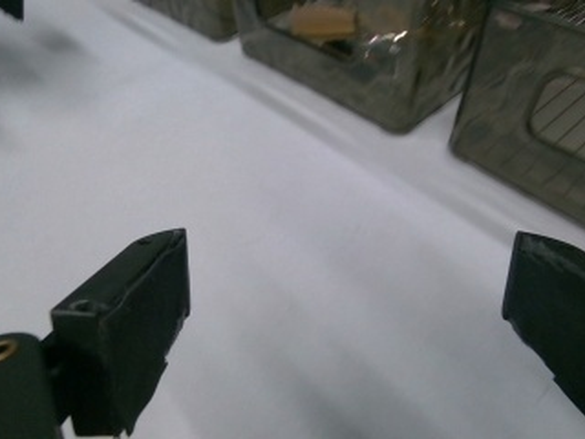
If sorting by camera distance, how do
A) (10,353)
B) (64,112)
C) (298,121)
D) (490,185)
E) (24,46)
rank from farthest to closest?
(24,46) > (64,112) > (298,121) > (490,185) > (10,353)

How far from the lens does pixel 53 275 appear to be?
7.03 inches

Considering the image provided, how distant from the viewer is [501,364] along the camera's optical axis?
0.133m

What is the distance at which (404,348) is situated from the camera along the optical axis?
14.1 centimetres

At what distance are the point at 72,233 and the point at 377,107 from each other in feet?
0.550

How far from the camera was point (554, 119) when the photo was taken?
0.213m

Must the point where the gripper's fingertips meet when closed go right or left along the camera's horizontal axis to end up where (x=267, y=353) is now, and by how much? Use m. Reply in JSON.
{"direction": "left", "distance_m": 0.022}

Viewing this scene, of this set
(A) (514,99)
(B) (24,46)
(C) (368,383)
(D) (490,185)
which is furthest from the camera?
(B) (24,46)

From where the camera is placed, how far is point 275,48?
0.253 metres

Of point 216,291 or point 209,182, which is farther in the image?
point 209,182

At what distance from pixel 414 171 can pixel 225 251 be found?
0.327ft

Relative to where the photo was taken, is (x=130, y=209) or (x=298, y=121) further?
(x=298, y=121)

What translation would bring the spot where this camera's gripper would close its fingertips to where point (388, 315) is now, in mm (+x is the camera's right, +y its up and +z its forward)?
(24, -30, 38)

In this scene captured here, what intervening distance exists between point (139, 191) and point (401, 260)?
13.5 centimetres

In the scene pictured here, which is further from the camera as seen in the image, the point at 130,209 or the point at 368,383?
the point at 130,209

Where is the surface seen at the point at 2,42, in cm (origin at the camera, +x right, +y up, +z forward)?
(-24.2, 14.8, 34.0)

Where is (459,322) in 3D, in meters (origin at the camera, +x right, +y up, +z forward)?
(0.062, -0.038, 0.145)

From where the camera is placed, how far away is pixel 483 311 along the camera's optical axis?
146 millimetres

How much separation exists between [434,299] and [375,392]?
0.043 m

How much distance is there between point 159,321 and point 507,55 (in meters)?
0.157

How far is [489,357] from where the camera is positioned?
13.5cm

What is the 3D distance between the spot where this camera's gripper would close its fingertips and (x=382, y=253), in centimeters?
6.2

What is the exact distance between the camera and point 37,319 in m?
0.165

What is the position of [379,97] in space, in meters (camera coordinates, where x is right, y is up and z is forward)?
(0.046, 0.065, 0.210)

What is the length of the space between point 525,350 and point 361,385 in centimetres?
5.9

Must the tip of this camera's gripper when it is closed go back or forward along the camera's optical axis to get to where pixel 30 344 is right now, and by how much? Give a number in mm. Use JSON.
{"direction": "back", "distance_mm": 52}

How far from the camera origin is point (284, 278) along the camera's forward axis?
0.165m
